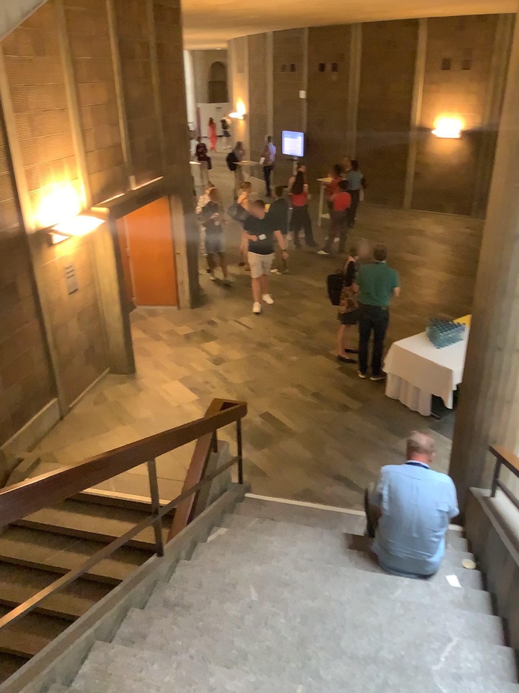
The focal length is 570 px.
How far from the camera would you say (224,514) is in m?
4.52

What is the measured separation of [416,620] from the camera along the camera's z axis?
3.11m

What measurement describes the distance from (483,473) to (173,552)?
2456 millimetres

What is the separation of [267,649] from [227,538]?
1.33 metres

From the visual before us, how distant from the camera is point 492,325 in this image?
4.28 meters

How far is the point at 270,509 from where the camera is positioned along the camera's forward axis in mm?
4754

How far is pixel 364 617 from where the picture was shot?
3098mm

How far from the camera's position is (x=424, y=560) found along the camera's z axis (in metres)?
3.70

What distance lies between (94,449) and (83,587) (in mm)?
784

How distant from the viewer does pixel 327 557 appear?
388cm

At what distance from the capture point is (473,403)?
4.61 meters

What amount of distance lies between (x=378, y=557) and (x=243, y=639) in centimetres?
131

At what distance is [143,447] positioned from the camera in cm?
291

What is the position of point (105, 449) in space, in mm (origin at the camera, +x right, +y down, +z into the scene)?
(-683, 493, 2562)

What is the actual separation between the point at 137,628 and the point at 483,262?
3.37 meters

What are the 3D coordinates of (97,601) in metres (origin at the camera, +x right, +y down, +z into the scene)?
(-0.77, 1.25, 2.74)

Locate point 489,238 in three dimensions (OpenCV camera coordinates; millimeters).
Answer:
(1695, -738, 4211)
